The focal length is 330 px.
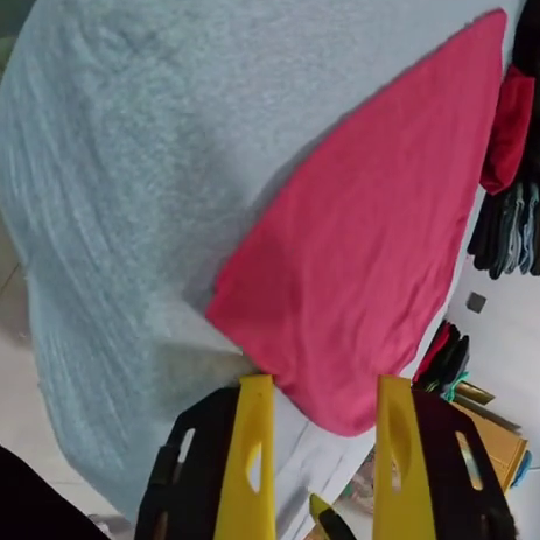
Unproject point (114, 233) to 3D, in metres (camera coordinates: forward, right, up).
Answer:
(0.086, -0.041, 0.012)

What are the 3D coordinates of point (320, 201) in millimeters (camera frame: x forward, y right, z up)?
(136, 20, 29)

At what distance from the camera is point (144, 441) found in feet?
0.341

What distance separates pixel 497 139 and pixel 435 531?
573 mm

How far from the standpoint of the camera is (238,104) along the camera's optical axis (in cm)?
8.8

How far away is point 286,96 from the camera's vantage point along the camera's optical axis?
100mm

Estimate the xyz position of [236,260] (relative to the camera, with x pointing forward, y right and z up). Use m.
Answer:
(0.108, -0.011, 0.003)

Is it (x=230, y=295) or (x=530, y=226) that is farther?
(x=530, y=226)

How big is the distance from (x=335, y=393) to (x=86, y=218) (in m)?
0.217

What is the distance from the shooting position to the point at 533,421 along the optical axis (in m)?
1.896

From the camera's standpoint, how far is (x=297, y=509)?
12.61 inches

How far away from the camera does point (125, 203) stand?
0.083 meters

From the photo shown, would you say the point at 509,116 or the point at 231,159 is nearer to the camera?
the point at 231,159

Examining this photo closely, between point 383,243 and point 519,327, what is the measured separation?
66.37 inches

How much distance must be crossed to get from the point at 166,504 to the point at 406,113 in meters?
0.208

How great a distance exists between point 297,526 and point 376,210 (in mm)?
421

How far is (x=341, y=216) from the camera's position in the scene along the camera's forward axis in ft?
0.511

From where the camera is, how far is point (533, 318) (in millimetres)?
1268

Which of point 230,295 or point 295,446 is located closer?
point 230,295

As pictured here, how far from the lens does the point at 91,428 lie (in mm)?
119

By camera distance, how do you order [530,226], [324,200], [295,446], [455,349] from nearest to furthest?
[324,200]
[295,446]
[530,226]
[455,349]

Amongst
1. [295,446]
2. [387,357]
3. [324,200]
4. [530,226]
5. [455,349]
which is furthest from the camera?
[455,349]

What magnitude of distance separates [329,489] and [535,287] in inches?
51.15
